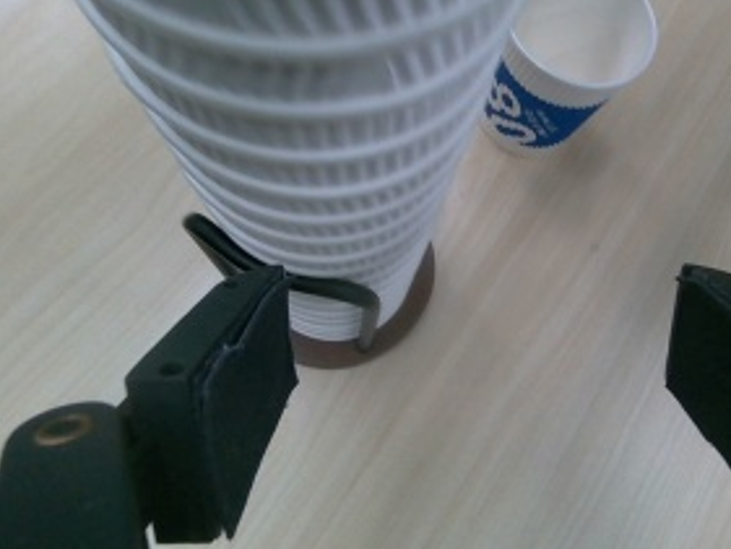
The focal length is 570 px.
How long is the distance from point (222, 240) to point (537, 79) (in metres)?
0.170

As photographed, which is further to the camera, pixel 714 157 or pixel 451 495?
pixel 714 157

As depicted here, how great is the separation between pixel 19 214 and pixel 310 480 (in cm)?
20.4

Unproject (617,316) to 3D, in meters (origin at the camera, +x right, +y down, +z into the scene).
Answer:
(0.146, 0.024, 0.314)

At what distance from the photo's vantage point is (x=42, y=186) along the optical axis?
31.7 cm

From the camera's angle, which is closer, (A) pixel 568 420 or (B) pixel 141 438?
(B) pixel 141 438

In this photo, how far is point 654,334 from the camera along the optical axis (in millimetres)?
312

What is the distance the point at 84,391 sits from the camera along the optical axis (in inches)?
11.41

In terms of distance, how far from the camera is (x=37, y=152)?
1.058ft

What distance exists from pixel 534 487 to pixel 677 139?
24.0cm

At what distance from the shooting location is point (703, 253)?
1.076 ft

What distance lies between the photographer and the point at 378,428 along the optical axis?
0.959 feet

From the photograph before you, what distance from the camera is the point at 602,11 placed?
0.951ft

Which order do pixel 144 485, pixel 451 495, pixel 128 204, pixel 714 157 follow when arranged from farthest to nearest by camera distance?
pixel 714 157
pixel 128 204
pixel 451 495
pixel 144 485

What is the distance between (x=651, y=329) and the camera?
0.313 m

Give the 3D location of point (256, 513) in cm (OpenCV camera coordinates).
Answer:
(-5.1, 11.5, 27.9)

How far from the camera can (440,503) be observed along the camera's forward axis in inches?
11.16

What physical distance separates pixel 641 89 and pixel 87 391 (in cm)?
37.4

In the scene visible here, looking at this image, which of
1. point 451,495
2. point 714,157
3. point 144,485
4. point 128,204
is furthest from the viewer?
point 714,157

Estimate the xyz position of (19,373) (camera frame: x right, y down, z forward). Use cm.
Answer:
(-16.6, 4.8, 29.1)

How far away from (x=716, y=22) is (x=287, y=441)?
0.407 m

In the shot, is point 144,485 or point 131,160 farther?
point 131,160

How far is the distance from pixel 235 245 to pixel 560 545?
0.227 metres
